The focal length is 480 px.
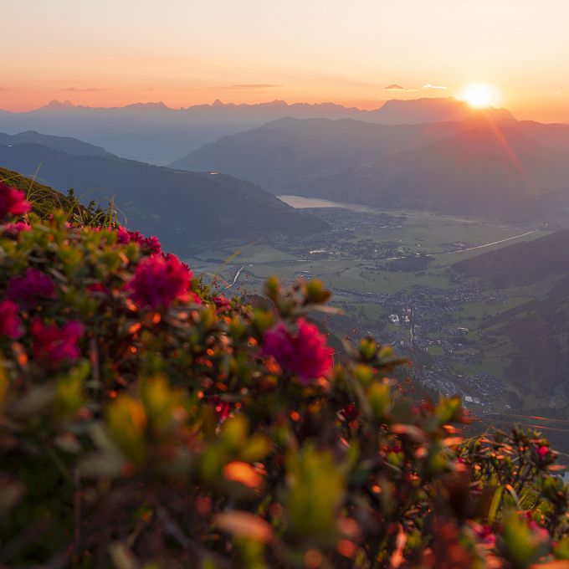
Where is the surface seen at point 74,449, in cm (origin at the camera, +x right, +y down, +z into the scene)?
(-64, 51, 148)

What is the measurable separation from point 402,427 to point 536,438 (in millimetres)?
2965

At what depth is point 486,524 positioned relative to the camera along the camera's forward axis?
2787 mm

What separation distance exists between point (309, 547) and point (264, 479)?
1136 mm

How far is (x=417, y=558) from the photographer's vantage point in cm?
217

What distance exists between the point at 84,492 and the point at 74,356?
603 millimetres

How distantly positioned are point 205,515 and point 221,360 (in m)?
1.04

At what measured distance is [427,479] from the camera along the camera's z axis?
220 cm

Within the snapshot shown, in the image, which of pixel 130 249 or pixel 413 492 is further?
pixel 130 249

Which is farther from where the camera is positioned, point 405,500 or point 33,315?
point 33,315

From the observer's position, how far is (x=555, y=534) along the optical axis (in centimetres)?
347

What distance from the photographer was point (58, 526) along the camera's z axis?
217 cm

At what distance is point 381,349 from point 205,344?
1.00 m

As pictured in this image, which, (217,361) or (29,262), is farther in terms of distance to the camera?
(29,262)

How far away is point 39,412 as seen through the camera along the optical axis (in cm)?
151

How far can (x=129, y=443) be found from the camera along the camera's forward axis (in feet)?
3.82

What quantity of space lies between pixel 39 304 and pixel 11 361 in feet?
2.22

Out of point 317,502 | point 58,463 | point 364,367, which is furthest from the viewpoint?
point 364,367

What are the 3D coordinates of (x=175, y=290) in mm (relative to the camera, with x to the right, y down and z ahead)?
(-546, 31, 2414)

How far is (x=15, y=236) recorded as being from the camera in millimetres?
3271

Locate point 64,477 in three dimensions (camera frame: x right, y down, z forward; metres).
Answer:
(-1.06, 0.92, 2.31)

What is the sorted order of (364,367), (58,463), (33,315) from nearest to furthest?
(58,463)
(364,367)
(33,315)

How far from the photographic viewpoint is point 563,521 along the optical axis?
3535mm
